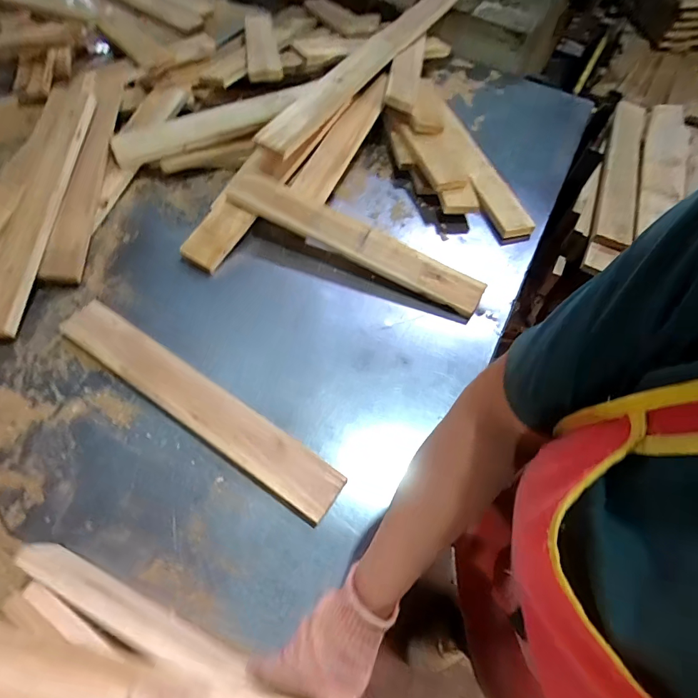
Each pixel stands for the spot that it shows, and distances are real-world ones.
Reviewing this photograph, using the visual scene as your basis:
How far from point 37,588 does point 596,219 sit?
1.24 meters

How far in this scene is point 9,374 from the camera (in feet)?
2.03

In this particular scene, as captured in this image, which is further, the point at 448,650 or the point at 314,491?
the point at 448,650

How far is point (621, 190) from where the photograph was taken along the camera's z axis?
1.00 metres

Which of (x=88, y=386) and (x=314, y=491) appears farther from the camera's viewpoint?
(x=88, y=386)

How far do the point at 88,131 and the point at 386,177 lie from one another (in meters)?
0.62

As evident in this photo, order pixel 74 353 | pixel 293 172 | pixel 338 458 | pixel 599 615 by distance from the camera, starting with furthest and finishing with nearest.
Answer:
pixel 293 172 → pixel 74 353 → pixel 338 458 → pixel 599 615

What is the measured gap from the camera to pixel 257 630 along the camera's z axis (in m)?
0.47

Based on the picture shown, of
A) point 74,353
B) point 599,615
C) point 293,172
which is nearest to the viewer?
point 599,615

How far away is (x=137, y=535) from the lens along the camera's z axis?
51.4 cm

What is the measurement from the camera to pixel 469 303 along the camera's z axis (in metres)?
0.72

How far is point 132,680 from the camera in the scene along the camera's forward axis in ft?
0.89

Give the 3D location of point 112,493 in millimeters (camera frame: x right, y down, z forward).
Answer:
(-311, 190, 539)

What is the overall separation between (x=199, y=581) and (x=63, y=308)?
502mm

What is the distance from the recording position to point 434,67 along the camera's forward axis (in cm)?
126.8

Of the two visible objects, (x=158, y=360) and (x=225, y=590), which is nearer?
(x=225, y=590)

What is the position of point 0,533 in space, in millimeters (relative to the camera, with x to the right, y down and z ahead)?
(-429, 227, 504)

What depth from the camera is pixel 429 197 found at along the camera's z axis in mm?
895

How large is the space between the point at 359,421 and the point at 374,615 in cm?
27.6

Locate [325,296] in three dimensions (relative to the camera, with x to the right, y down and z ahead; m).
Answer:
(-0.042, -0.095, 0.737)

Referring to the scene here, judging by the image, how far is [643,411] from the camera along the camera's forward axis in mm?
196

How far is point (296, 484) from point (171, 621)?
19.7 centimetres

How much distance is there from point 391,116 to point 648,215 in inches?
24.39
